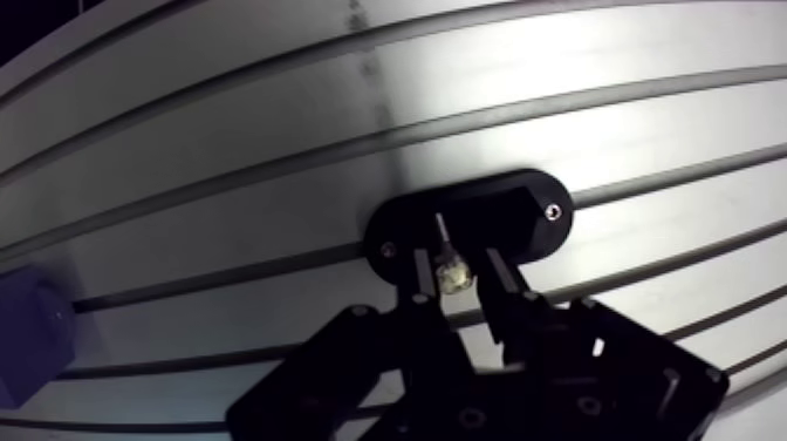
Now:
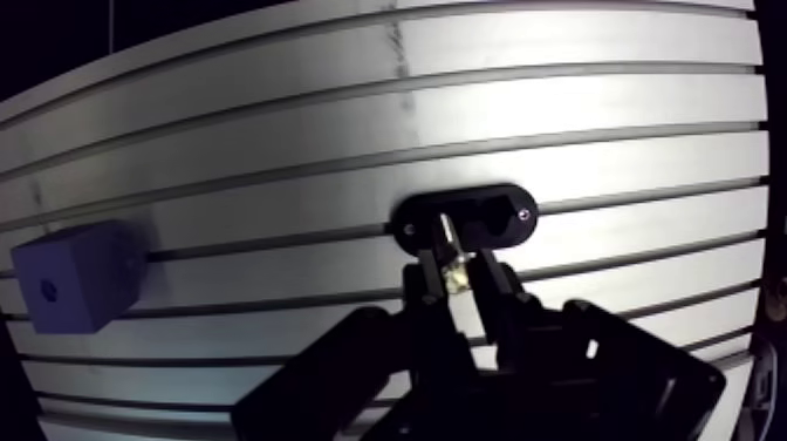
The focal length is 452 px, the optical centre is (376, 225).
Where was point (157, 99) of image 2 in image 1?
[58, 108]
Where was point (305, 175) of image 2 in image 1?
[241, 185]
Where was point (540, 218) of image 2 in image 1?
[576, 214]
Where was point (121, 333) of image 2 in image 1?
[68, 394]
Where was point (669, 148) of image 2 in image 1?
[733, 101]
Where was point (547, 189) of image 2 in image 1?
[583, 172]
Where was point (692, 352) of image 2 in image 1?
[766, 360]
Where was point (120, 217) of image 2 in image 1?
[40, 259]
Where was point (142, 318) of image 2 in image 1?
[82, 379]
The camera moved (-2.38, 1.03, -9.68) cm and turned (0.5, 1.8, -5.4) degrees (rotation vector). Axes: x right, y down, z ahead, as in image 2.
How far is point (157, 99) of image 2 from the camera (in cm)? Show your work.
In image 1: (58, 108)
Lens distortion: too large to triangulate
Estimated depth ≈ 30.9 cm
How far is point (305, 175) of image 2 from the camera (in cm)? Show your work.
In image 1: (241, 185)
Lens distortion: small
With the camera's turn undone = (241, 185) rotated by (-0.5, -1.8, 5.4) degrees = (230, 175)
Shift in x = 230 - 305 = -75 px
Pixels from centre = 230 - 376 = -146 px
Depth = (focal length · move right - pixels from centre · move ahead) / shift = (452 · (-2.38) - (-146) · (-9.68)) / (-75) = (-1075.76 - 1413.28) / (-75) = -2489.04 / (-75) = 33.2 cm
